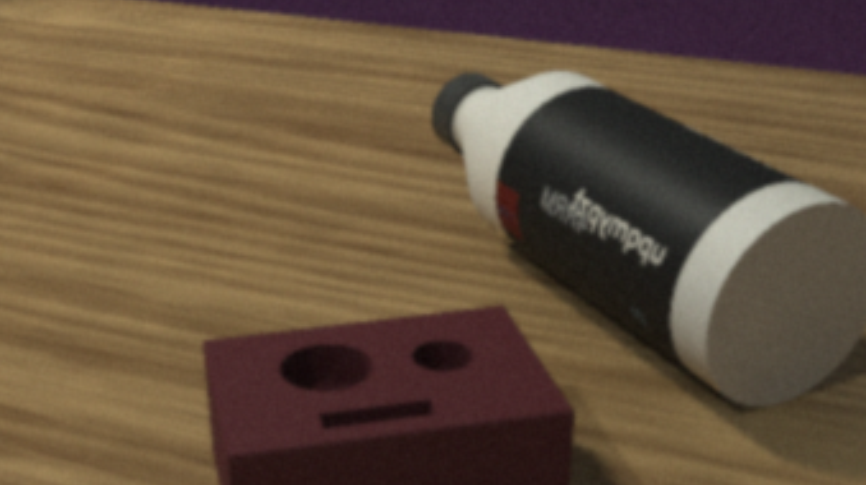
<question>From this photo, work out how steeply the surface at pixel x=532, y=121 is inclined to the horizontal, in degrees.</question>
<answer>40</answer>
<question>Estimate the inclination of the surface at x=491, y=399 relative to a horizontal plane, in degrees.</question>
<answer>0</answer>
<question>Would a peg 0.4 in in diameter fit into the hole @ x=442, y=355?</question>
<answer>yes</answer>
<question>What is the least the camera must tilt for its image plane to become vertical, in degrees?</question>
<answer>25</answer>
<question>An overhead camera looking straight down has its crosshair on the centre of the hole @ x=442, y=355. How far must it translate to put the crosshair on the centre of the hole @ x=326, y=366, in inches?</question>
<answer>1.2</answer>
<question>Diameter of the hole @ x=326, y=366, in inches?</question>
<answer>0.9</answer>
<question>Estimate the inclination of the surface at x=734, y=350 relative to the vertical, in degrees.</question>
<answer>0</answer>
